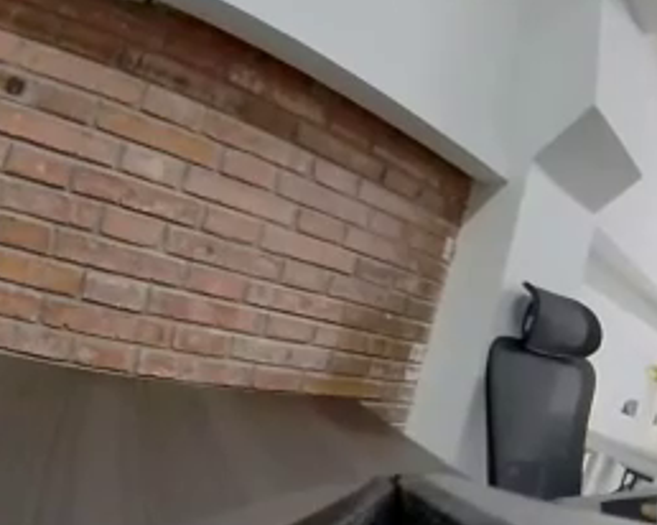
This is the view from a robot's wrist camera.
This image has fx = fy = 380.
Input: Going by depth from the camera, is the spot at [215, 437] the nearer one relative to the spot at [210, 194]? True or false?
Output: True.
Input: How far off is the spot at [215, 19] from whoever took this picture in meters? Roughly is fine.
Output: 0.63 meters.
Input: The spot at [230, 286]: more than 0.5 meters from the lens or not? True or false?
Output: True.
